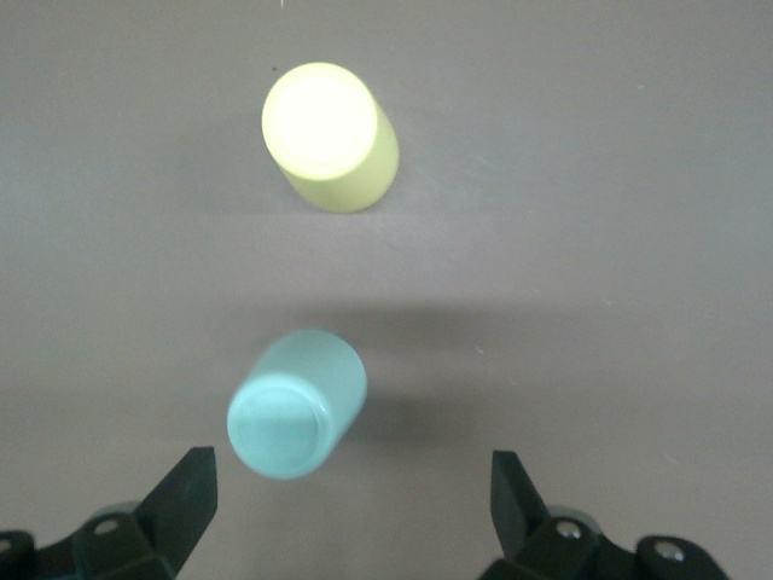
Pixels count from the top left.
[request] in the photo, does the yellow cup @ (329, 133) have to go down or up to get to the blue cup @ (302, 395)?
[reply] down
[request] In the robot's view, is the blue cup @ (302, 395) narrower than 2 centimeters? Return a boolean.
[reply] false
